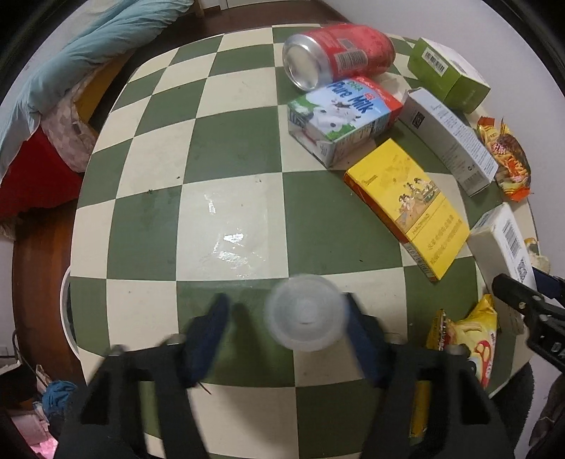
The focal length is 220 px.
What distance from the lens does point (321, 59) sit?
121 millimetres

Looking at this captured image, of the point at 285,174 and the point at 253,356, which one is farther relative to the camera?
the point at 285,174

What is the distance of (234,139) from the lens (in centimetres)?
16.3

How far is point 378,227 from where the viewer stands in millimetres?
140

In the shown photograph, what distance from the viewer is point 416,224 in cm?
12.6

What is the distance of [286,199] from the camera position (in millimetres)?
148

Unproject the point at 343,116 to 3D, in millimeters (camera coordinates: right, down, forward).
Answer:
(39, -83, 125)

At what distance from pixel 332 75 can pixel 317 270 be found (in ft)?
0.49

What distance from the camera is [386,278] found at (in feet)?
0.43

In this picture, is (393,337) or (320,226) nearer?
(393,337)

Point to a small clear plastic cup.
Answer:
(305, 313)

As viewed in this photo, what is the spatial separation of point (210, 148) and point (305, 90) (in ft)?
0.33

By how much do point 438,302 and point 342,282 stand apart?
0.08m

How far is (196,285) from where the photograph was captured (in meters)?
0.14

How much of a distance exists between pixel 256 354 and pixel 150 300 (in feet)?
0.29

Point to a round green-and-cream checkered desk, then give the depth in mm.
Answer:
[226,219], 147 mm

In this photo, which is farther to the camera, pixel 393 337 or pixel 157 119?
pixel 157 119

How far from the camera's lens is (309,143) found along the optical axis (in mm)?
145

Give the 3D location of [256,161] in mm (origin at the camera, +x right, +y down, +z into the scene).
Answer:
(-21, -60, 156)
